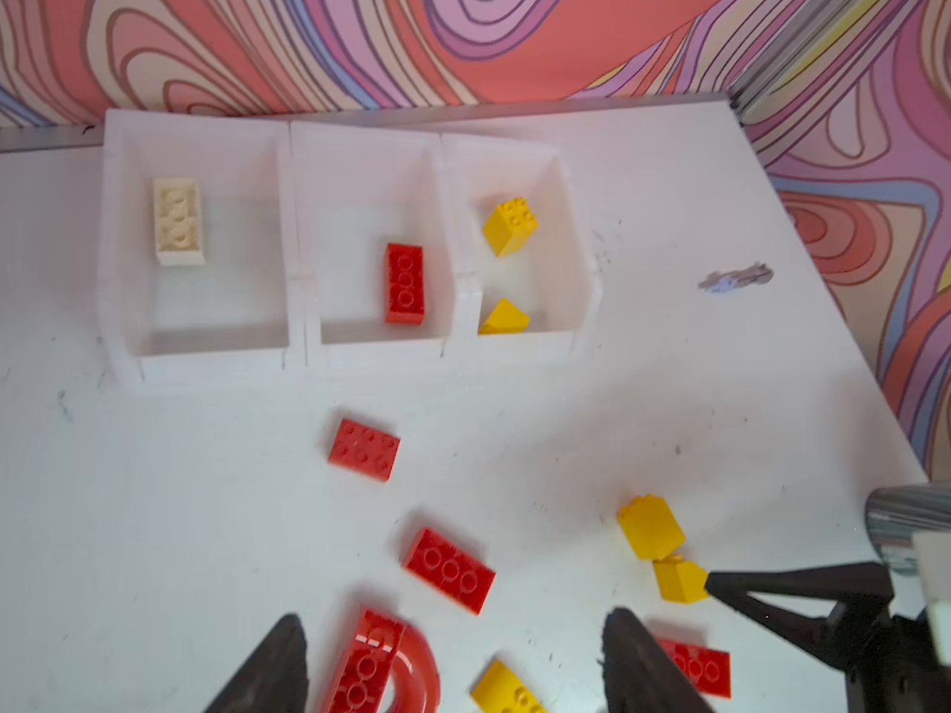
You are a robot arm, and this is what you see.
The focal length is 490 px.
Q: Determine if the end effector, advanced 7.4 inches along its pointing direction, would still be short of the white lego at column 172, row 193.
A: Yep.
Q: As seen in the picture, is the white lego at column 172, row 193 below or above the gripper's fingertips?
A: Above.
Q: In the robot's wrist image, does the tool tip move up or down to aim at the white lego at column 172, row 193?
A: Up.
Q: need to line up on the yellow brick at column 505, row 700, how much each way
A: 2 inches to the right, then 10 inches down.
